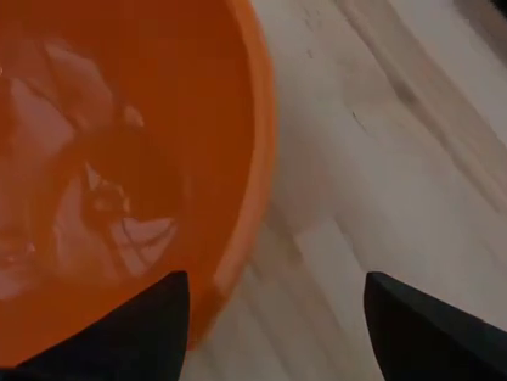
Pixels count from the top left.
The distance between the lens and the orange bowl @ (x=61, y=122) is 19.7 cm.
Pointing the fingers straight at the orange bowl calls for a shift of 9.9 cm left and 3.3 cm up.
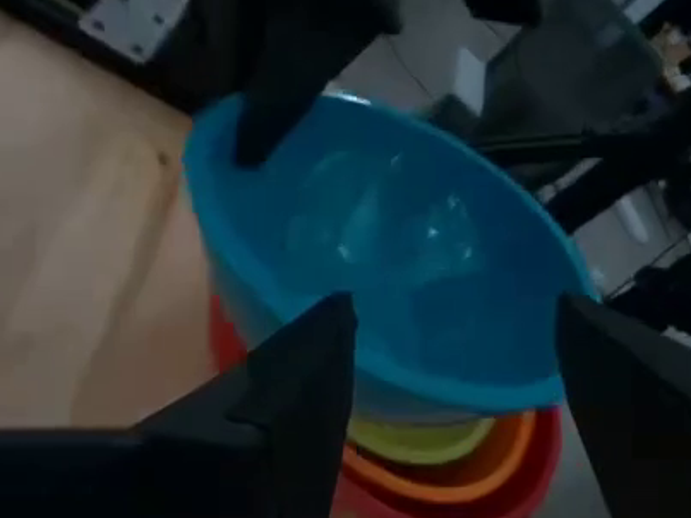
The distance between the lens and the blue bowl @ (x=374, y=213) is 23.3 cm.
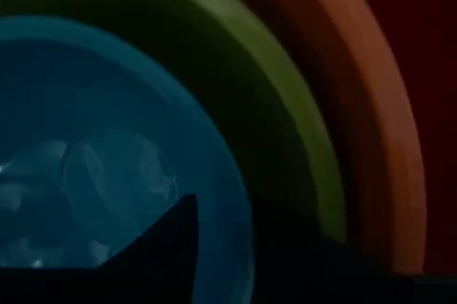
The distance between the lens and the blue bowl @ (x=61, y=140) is 13.2 cm.
